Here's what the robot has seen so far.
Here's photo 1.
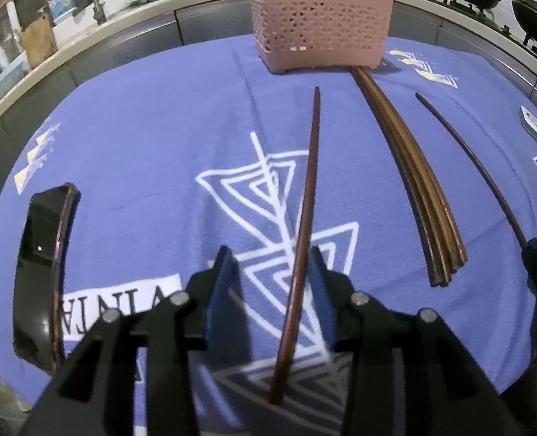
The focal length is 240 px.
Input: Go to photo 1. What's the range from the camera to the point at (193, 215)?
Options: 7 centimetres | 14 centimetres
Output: 14 centimetres
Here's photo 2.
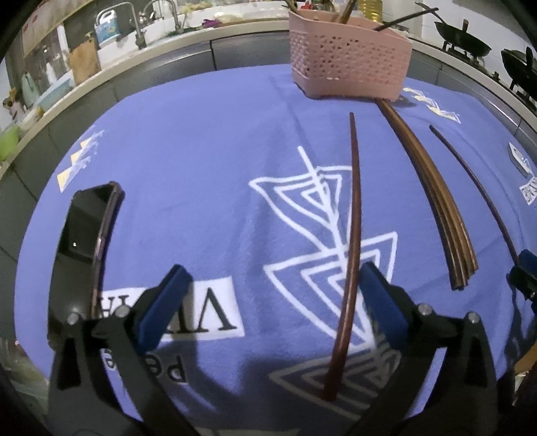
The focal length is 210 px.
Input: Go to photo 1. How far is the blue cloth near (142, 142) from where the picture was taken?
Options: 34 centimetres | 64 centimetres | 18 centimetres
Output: 18 centimetres
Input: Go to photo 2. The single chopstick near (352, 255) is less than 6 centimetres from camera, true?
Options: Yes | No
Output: No
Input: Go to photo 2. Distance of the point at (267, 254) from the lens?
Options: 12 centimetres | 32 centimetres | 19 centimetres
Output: 12 centimetres
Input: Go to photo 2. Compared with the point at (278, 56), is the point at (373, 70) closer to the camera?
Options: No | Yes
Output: Yes
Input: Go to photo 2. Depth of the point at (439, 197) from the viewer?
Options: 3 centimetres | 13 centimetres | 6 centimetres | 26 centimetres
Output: 13 centimetres
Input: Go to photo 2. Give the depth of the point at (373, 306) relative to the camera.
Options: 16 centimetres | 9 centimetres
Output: 9 centimetres
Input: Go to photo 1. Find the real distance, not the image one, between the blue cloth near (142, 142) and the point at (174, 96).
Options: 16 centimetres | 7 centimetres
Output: 7 centimetres
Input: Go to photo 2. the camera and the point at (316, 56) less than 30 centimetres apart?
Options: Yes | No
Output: Yes
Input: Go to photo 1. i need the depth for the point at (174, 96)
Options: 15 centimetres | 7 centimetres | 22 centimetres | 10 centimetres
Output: 22 centimetres
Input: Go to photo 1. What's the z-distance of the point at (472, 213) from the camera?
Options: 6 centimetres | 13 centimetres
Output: 13 centimetres
